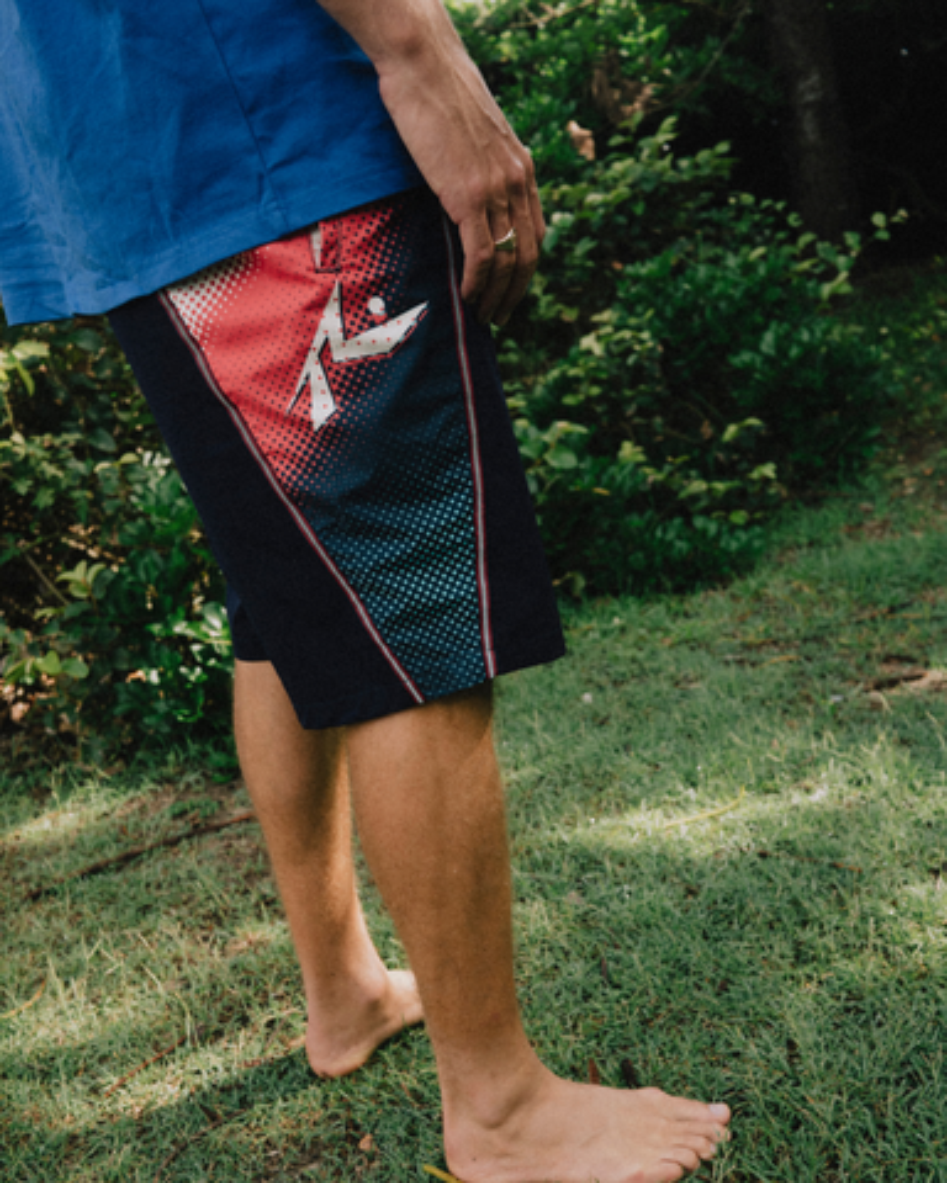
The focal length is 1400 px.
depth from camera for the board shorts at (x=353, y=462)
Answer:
Approx. 4.2 feet.
